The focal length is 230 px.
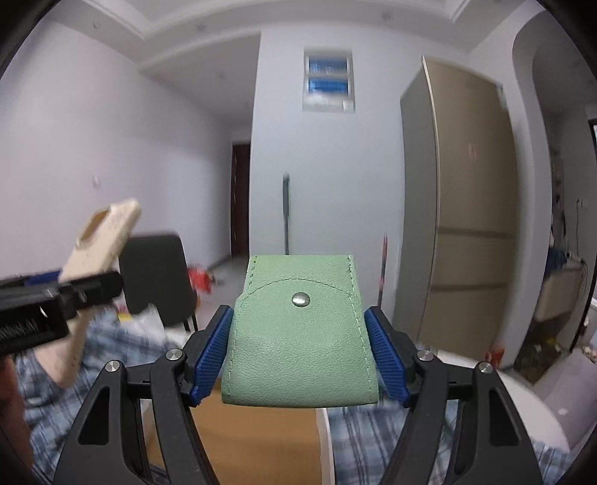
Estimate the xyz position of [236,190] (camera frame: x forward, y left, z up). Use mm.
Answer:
(4083, 1139, 1104)

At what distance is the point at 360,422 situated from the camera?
25.0cm

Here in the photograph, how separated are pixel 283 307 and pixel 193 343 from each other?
0.167 feet

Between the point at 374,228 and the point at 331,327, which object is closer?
the point at 331,327

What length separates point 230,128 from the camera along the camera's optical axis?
147.44 inches

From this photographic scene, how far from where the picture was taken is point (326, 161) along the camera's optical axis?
129.2 cm

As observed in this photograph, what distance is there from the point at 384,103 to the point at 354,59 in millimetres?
399

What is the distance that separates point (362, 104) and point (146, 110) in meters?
2.035

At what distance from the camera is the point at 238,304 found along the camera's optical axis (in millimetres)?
118

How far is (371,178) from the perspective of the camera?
1.278 metres

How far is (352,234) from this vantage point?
134.8 cm

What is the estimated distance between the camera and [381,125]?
1206 millimetres

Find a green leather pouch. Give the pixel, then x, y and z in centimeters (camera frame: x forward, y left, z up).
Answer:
(299, 336), at (10.4, -0.1, -4.1)

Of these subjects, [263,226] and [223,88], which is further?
[223,88]

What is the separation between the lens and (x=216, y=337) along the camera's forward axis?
0.295ft

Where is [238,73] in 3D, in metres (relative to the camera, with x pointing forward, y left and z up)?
(1.848, 0.624, 1.863)

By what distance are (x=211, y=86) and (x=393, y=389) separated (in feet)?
9.837
